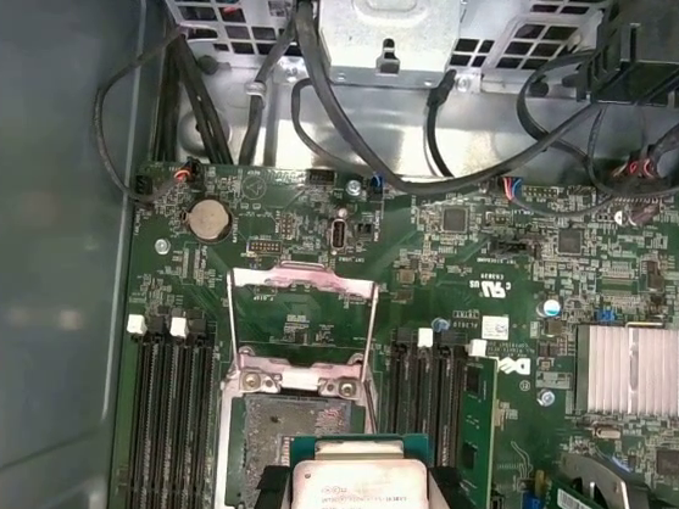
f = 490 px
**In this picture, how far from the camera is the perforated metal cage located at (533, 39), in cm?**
23 centimeters

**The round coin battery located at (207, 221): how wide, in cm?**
2 centimeters

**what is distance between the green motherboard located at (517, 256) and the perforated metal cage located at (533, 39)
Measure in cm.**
10 centimeters

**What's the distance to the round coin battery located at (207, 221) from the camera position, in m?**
0.24 meters

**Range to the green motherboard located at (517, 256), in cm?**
24 centimeters

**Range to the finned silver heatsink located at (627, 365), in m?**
0.22 meters

